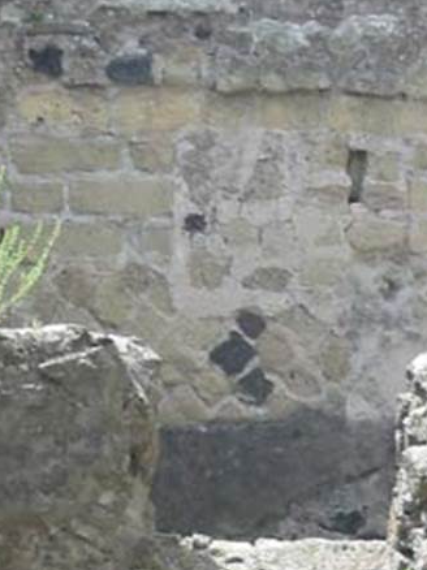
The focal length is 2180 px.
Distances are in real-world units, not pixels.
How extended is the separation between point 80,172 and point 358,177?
986 mm

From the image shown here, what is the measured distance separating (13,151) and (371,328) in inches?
56.0

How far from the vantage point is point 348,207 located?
7.71 meters

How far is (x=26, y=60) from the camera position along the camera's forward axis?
7816mm

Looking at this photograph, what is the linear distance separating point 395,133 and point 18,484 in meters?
2.88

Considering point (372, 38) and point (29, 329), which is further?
point (372, 38)

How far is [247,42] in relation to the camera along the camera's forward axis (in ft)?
25.4

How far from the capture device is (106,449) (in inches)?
208

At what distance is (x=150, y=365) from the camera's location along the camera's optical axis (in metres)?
5.59

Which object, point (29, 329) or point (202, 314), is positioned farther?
point (202, 314)

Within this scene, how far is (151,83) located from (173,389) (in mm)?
1082

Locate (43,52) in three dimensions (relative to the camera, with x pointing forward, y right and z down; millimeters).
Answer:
(7811, -599, -820)

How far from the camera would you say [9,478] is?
5266mm

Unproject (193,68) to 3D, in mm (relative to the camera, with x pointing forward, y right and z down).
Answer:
(7739, -70, -761)

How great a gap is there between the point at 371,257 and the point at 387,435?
2.08 ft

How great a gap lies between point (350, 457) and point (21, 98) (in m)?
1.73

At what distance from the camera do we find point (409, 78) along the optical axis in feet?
25.2

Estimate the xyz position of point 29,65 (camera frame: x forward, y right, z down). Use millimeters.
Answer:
(7819, -650, -774)

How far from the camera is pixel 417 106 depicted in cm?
772

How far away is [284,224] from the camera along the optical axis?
7.70 meters
